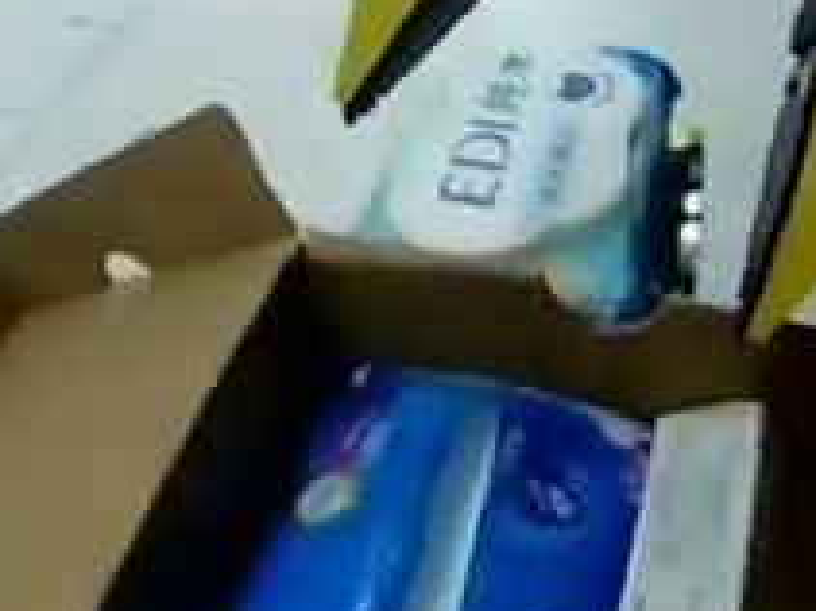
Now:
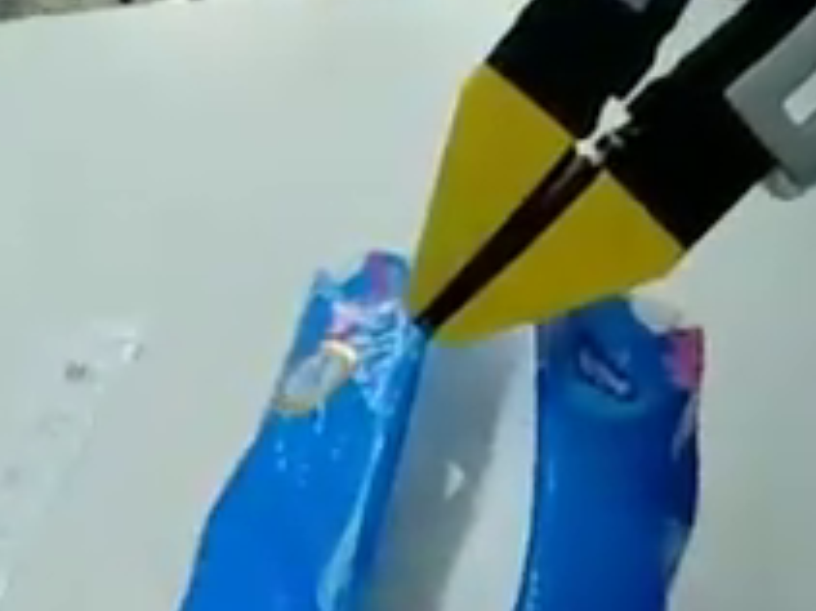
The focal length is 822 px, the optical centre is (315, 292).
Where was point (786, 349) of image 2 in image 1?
out of view
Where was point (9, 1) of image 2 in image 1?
out of view
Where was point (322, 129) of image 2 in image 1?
out of view
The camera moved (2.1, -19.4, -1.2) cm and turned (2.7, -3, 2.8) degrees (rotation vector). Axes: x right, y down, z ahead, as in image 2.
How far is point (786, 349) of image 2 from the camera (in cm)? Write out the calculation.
Match in image 1: out of view, so can't triangulate
Depth ≈ 39.8 cm
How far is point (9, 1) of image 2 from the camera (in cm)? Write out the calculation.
Match in image 1: out of view, so can't triangulate
Depth ≈ 273.1 cm
